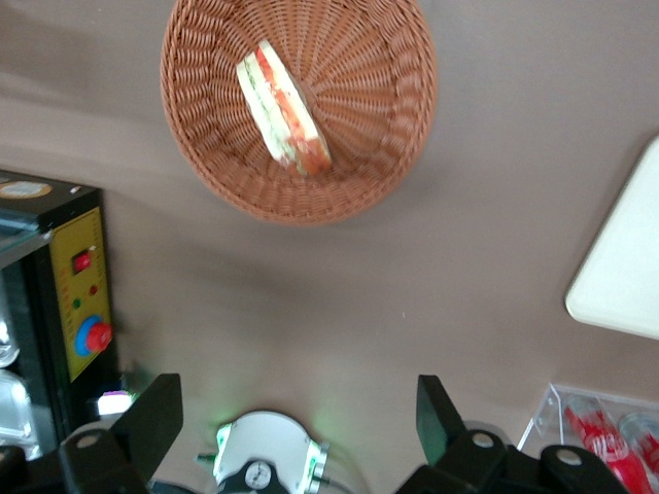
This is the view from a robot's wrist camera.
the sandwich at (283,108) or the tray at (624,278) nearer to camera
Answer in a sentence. Of the sandwich at (283,108) and the tray at (624,278), the lower depth value goes to the sandwich.
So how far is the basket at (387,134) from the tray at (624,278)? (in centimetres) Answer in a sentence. The estimated distance from the tray at (624,278) to the basket at (387,134) is 37.2 cm.
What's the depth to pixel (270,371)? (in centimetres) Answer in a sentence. Measured from the camera, pixel (270,371) is 65.2 cm away.
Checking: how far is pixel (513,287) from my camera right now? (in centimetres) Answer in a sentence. Looking through the camera, pixel (513,287) is about 55.0 cm away.
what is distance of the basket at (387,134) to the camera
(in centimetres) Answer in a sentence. The range from the camera to the basket at (387,134) is 46.7 cm.
